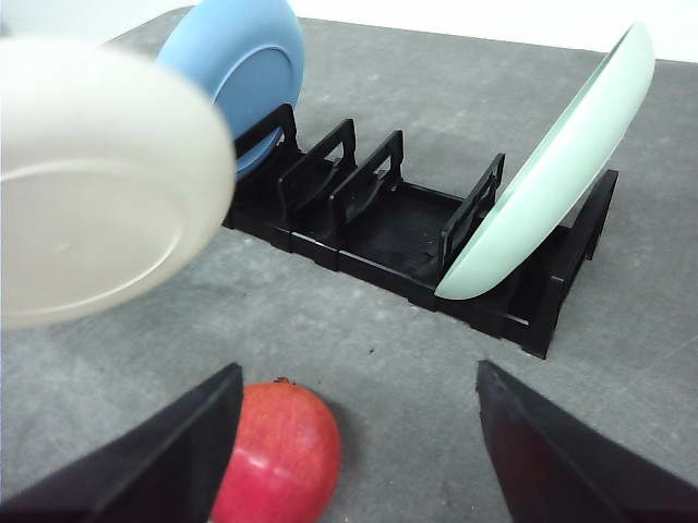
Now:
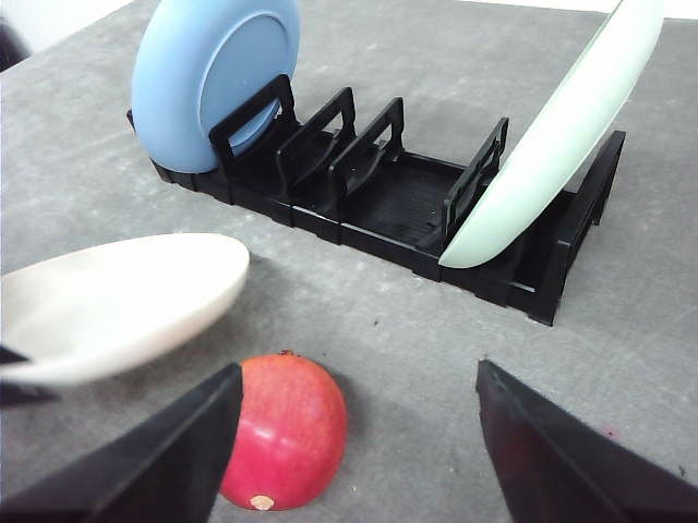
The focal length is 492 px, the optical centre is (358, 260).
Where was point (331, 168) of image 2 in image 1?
[331, 196]
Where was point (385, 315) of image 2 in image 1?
[381, 343]
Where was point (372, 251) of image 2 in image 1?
[369, 279]
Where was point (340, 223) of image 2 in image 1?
[338, 251]
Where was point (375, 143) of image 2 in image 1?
[375, 172]
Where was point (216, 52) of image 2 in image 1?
[223, 82]
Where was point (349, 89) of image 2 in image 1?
[350, 121]
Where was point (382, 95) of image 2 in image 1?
[382, 126]
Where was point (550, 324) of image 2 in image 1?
[543, 357]
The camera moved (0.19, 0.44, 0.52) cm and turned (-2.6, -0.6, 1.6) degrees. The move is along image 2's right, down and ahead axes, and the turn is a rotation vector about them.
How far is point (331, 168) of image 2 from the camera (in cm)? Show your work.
Same point in image 1: (331, 196)
Lens distortion: small
Corrected for the turn = (331, 196) rotated by (2.6, 0.6, -1.6) degrees = (334, 174)
Disparity in y = 174 - 168 = 6 px, too small to triangulate
Estimated depth ≈ 35.8 cm
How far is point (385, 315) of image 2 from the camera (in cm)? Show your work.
Same point in image 1: (381, 343)
Lens distortion: small
Corrected for the turn = (381, 343) rotated by (2.6, 0.6, -1.6) degrees = (388, 320)
Disparity in y = 320 - 315 = 5 px, too small to triangulate
Estimated depth ≈ 35.8 cm
